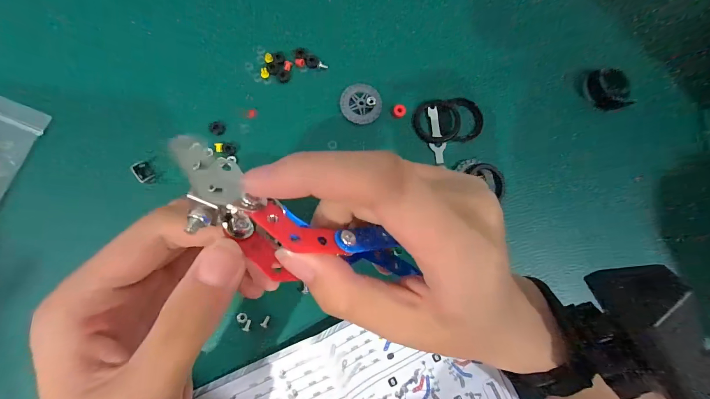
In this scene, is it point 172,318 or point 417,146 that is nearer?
point 172,318

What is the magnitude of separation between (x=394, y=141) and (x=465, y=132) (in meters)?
0.06

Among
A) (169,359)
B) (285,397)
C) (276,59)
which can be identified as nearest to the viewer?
(169,359)

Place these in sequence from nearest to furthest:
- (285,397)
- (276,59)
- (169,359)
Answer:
(169,359) → (285,397) → (276,59)

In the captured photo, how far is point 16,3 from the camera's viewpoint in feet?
0.85

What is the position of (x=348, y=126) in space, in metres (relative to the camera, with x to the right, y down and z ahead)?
(-0.005, -0.059, 0.247)

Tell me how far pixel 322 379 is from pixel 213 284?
0.496ft

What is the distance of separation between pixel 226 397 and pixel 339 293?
173 mm

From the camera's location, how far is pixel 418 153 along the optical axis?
9.85 inches

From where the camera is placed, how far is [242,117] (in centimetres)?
24.0

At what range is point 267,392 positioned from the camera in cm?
21.1

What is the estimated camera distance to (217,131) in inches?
9.24

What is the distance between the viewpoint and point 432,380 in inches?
8.87

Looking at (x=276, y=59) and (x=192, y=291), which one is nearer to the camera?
(x=192, y=291)

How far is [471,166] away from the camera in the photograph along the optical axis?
24.9 centimetres

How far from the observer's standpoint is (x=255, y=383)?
212 millimetres

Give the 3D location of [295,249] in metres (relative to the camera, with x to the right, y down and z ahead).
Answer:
(-0.019, 0.016, 0.096)

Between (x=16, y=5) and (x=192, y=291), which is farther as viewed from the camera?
(x=16, y=5)

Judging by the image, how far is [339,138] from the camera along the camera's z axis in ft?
0.81

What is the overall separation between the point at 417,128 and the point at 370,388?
202mm

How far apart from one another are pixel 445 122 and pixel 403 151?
4.3 centimetres

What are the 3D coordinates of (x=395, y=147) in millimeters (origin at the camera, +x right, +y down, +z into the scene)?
(33, -43, 250)
